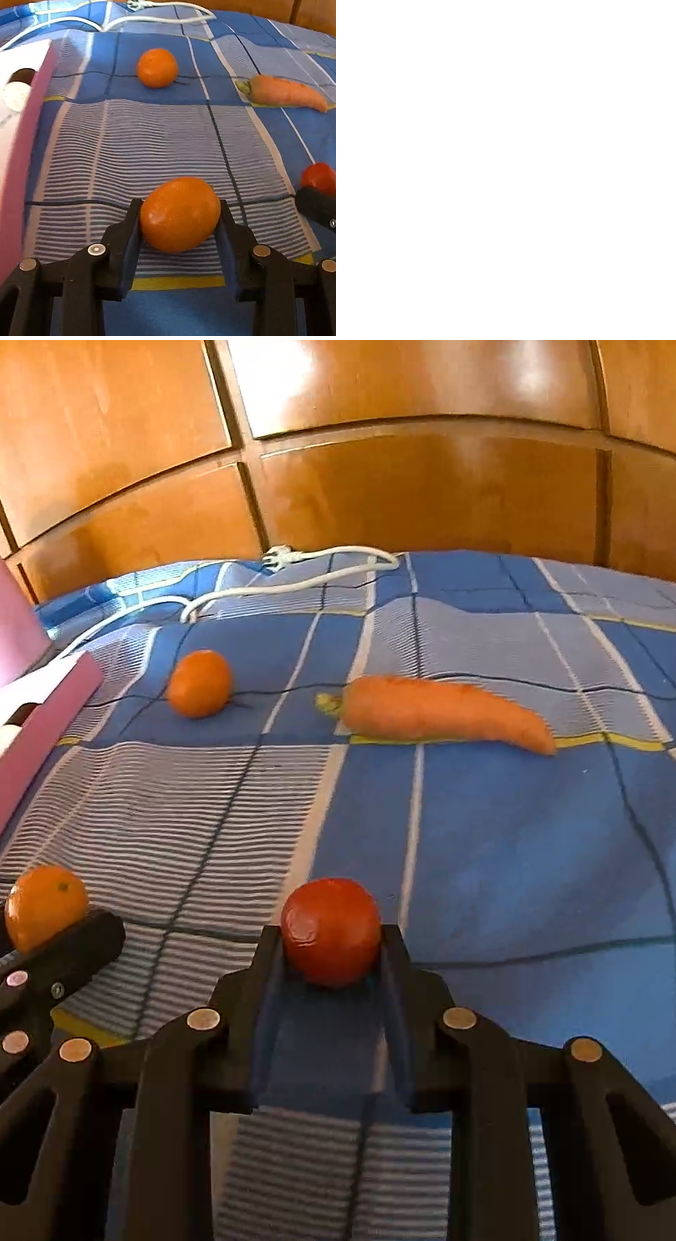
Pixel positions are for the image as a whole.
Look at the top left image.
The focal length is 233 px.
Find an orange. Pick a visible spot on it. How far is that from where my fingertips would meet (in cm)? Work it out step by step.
Where the fingertips would meet: at (176, 204), depth ≈ 13.1 cm
Orange: at (179, 214), depth ≈ 9.4 cm
Forward = object depth − fingertip depth = 9.4 − 13.1 = -3.7 cm
Right of the fingertips ≈ 0.1 cm
Down from the fingertips ≈ -0.5 cm
Straight-line distance = √(forward² + right² + down²) = √((-3.7)² + 0.1² + (-0.5)²) = 3.7 cm
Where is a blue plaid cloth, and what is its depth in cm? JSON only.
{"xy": [164, 138], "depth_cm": 17.6}
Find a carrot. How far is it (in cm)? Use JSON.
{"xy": [283, 94], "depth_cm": 20.7}
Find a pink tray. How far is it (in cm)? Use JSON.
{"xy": [20, 160], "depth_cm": 12.4}
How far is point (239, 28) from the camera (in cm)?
36.2
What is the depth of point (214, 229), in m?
0.10
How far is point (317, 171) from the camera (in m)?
0.13
